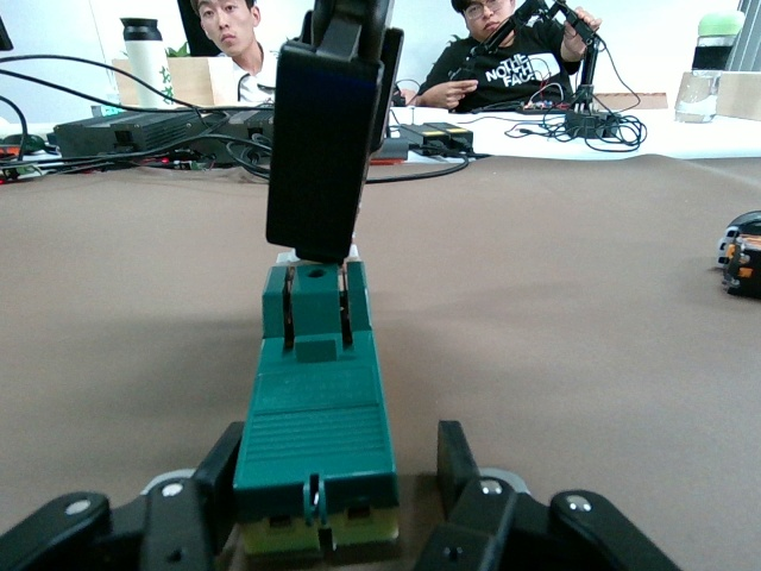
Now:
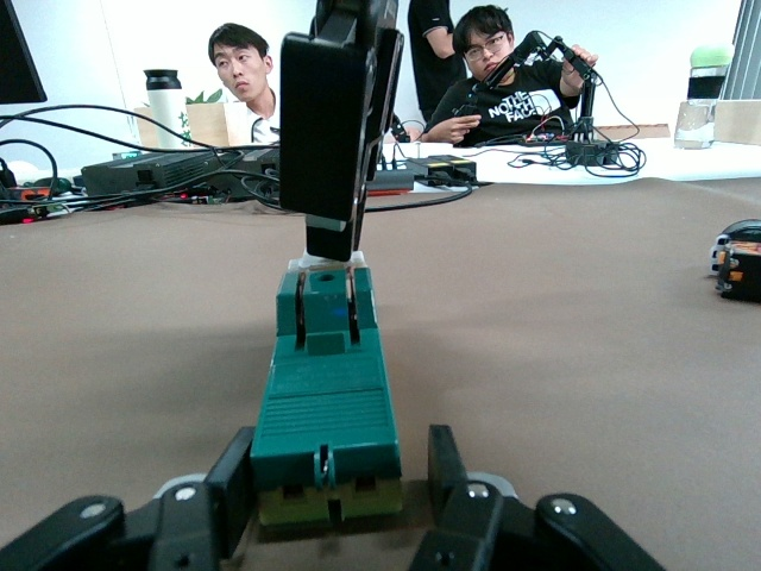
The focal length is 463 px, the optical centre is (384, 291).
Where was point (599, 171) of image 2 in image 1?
[599, 145]
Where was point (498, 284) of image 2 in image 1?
[497, 272]
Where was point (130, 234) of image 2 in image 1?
[107, 202]
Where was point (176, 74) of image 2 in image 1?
[156, 24]
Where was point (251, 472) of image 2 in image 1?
[234, 503]
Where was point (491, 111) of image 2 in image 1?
[488, 74]
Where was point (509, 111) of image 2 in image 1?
[507, 75]
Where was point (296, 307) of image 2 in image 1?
[284, 305]
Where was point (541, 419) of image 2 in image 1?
[544, 431]
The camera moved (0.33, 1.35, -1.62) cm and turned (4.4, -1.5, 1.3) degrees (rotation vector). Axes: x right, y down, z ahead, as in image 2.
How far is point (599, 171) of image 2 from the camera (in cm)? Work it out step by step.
Same point in image 1: (599, 145)
Lens distortion: small
Corrected for the turn = (599, 145) rotated by (-4.4, 1.5, -1.3) degrees = (606, 177)
Shift in x = 606 - 599 = 7 px, too small to triangulate
Depth by eye ≈ 78.1 cm
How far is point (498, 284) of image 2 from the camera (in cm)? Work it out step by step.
Same point in image 1: (497, 272)
Lens distortion: small
Corrected for the turn = (497, 272) rotated by (-4.4, 1.5, -1.3) degrees = (510, 305)
Shift in y = 305 - 284 = 21 px
Pixels from centre = 305 - 291 = 14 px
Depth = (focal length * move down - pixels from centre * move ahead) / shift = (463 * 1.35 - 14 * (-1.62)) / 21 = (625.05 - (-22.68)) / 21 = 647.73 / 21 = 30.8 cm
